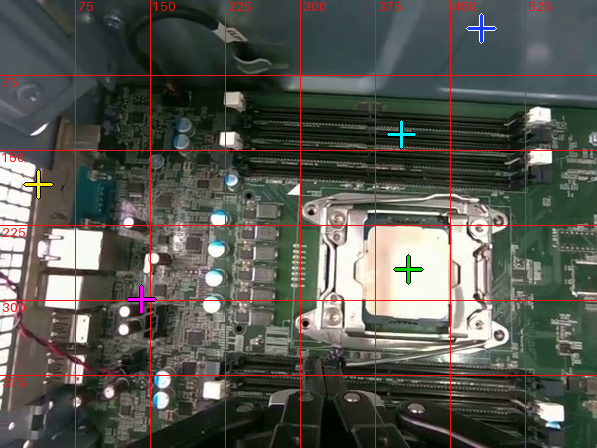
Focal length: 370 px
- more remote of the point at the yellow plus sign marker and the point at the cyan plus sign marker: The point at the cyan plus sign marker.
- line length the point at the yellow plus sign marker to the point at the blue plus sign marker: 19.1 cm.
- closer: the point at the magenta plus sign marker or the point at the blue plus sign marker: The point at the blue plus sign marker.
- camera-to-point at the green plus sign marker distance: 17.7 cm.
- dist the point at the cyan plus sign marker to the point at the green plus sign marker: 6.9 cm.
